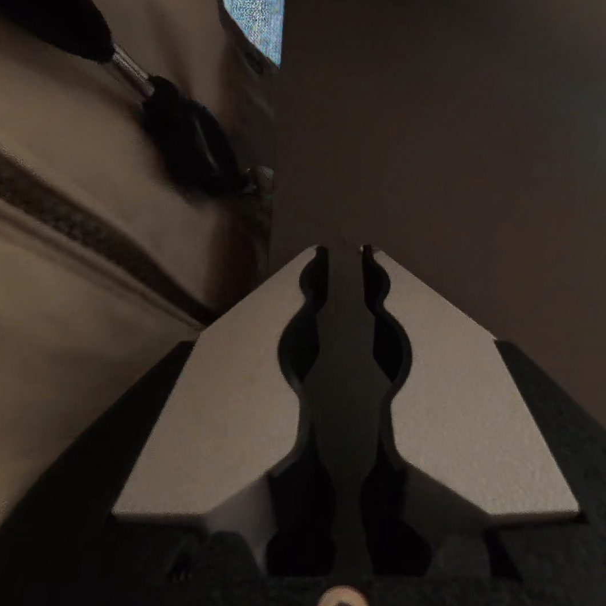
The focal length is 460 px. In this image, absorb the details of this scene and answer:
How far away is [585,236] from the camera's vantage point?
0.156 metres

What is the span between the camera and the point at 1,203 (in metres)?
0.082

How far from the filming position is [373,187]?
0.167 metres

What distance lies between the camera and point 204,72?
16.1 centimetres

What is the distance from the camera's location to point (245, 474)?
70 mm

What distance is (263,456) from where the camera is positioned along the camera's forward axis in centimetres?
7.2

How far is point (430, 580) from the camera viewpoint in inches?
2.02

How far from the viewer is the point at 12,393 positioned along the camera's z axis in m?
0.079

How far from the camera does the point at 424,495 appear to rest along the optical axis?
0.219 ft
